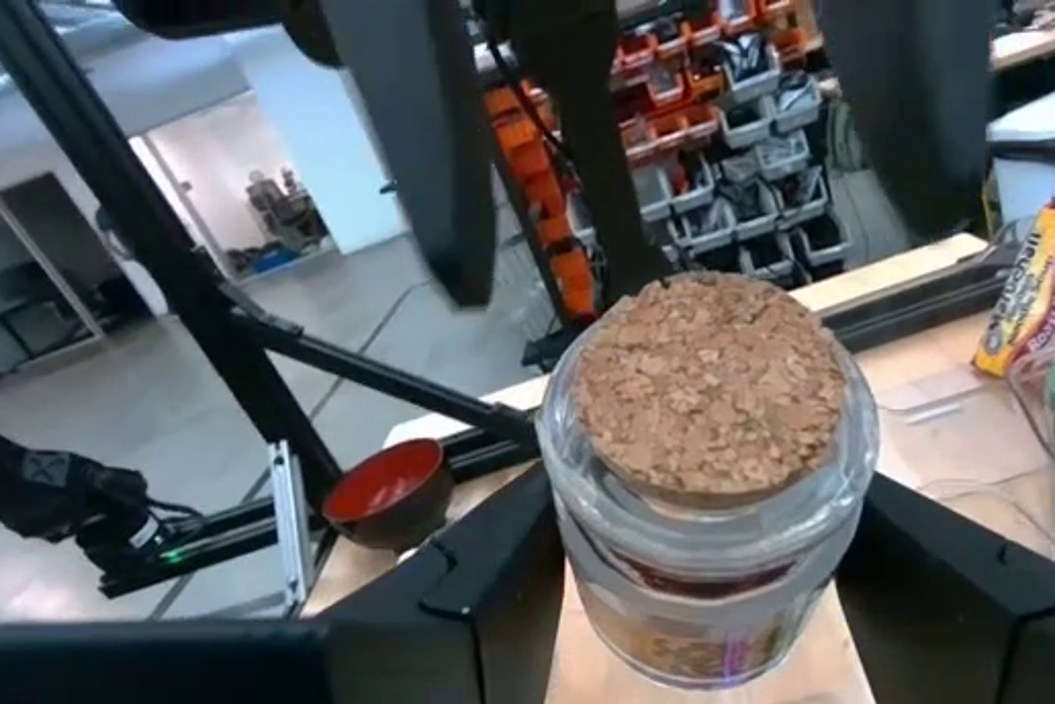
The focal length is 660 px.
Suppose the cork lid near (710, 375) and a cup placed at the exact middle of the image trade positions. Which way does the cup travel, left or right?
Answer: Right.
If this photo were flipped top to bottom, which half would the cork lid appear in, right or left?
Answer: Right.
